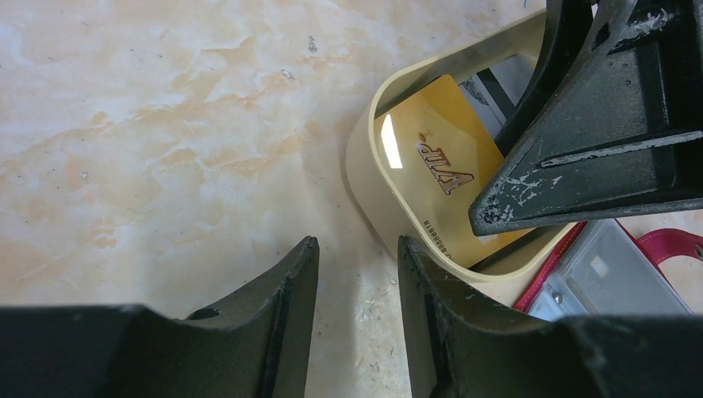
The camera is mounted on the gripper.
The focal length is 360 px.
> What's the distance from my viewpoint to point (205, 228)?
Approx. 15.4 centimetres
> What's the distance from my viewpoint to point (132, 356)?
Approx. 3.2 centimetres
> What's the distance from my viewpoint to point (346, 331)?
Approx. 16.1 centimetres
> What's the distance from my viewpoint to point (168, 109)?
Approx. 16.2 centimetres
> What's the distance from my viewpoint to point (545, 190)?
Approx. 13.6 centimetres
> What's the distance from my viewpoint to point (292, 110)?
Approx. 18.3 centimetres
